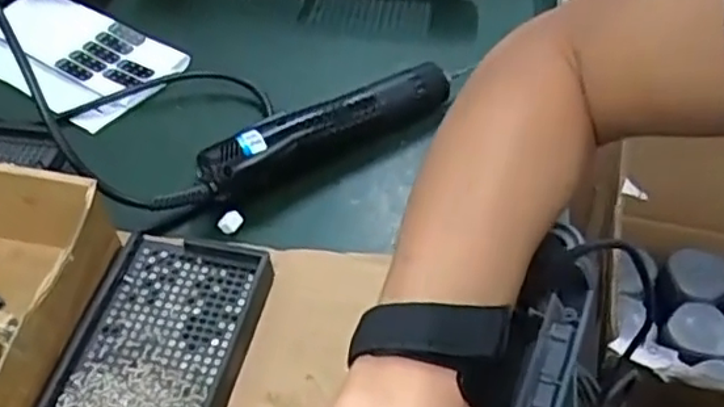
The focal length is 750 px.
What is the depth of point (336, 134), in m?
0.525
